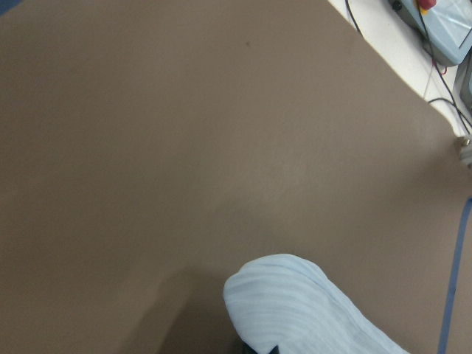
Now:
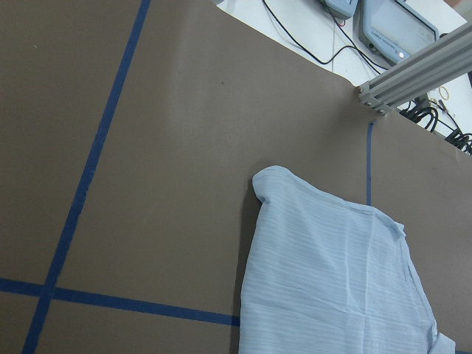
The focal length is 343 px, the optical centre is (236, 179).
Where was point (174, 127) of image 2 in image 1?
[121, 70]
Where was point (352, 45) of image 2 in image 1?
[450, 100]
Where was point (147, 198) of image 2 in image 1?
out of view
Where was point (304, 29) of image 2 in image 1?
[392, 57]
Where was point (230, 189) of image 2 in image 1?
[188, 219]
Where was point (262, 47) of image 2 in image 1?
[329, 25]
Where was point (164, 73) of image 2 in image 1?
out of view
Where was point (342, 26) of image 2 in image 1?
[443, 74]
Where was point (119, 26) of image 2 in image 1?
out of view
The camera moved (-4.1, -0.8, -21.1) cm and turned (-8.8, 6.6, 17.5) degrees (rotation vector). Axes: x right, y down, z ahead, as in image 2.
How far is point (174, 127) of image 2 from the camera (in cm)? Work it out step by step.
In image 1: (121, 70)
Lens distortion: small
Corrected for the turn = (121, 70) rotated by (8.8, -6.6, -17.5) degrees = (28, 53)
Disparity in x = 28 - 174 = -146 px
Pixels from centre = 28 - 236 = -208 px
Depth = (focal length * move right - pixels from centre * move ahead) / disparity = (343 * (-4.1) - (-208) * (-21.1)) / (-146) = (-1406.3 - 4388.8) / (-146) = -5795.1 / (-146) = 39.7 cm
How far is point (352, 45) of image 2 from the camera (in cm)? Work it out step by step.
In image 1: (450, 100)
Lens distortion: small
Corrected for the turn = (450, 100) rotated by (8.8, -6.6, -17.5) degrees = (369, -7)
Disparity in y = -7 - 45 = -52 px
Pixels from centre = -7 - 179 = -186 px
Depth = (focal length * move down - pixels from centre * move ahead) / disparity = (343 * (-0.8) - (-186) * (-21.1)) / (-52) = (-274.4 - 3924.6) / (-52) = -4199 / (-52) = 80.8 cm
